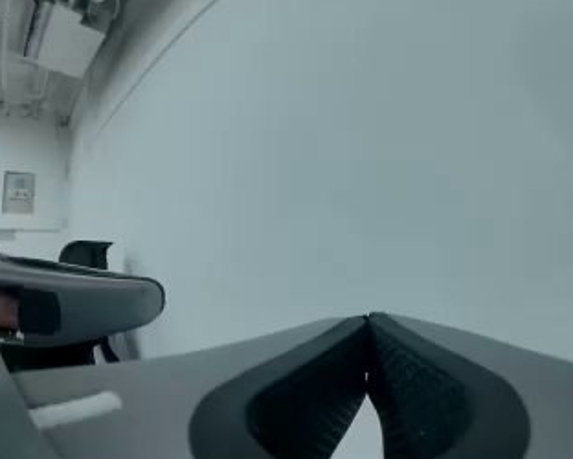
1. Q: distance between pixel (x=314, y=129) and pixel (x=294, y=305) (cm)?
distance from pixel (x=314, y=129) to pixel (x=294, y=305) is roughly 45 centimetres
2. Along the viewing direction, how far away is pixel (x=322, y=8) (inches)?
The estimated depth of pixel (x=322, y=8) from the camera is 24 inches.
